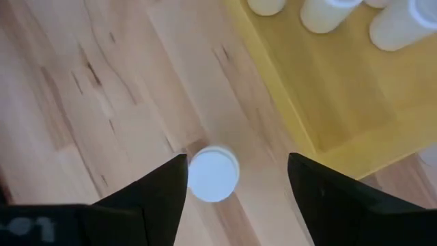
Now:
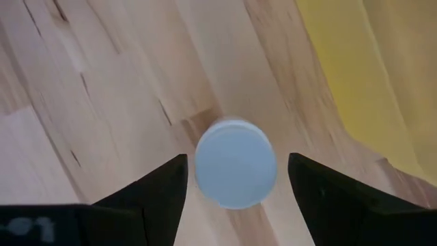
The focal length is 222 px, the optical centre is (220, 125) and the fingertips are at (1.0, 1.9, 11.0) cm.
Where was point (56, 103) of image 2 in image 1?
[91, 141]
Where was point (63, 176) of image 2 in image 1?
[95, 194]
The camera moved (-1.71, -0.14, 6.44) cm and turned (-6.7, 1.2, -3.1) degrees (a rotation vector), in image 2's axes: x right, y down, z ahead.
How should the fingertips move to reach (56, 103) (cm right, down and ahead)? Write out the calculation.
Same point in image 1: (91, 141)
Lens distortion: small
Corrected for the turn = (91, 141) rotated by (6.7, -1.2, 3.1) degrees = (85, 108)
Disparity in x = 85 - 56 = 29 px
Pixels from centre = 85 - 220 = -135 px
Depth = (focal length × move right - pixels from centre × move ahead) / disparity = (222 × (-1.71) - (-135) × 6.44) / 29 = (-379.62 - (-869.4)) / 29 = 489.78 / 29 = 16.9 cm
Right of the camera = (x - centre x) × depth / focal length = (56 - 220) × 16.9 / 222 = -12.5 cm
Down from the camera = (y - centre y) × depth / focal length = (103 - 125) × 16.9 / 222 = -1.7 cm
Offset = (right, down, depth) - fingertips = (-12.5, -1.7, 16.9) - (1.0, 1.9, 11.0) = (-13.5, -3.6, 5.9) cm
Between the fingers? no
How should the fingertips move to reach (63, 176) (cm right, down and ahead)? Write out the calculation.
Same point in image 1: (95, 194)
Lens distortion: small
Corrected for the turn = (95, 194) rotated by (6.7, -1.2, 3.1) degrees = (89, 160)
Disparity in x = 89 - 63 = 26 px
Pixels from centre = 89 - 220 = -131 px
Depth = (focal length × move right - pixels from centre × move ahead) / disparity = (222 × (-1.71) - (-131) × 6.44) / 26 = (-379.62 - (-843.64)) / 26 = 464.02 / 26 = 17.8 cm
Right of the camera ≈ -12.7 cm
Down from the camera ≈ 4.2 cm
Offset = (right, down, depth) - fingertips = (-12.7, 4.2, 17.8) - (1.0, 1.9, 11.0) = (-13.7, 2.3, 6.8) cm
Between the fingers? no
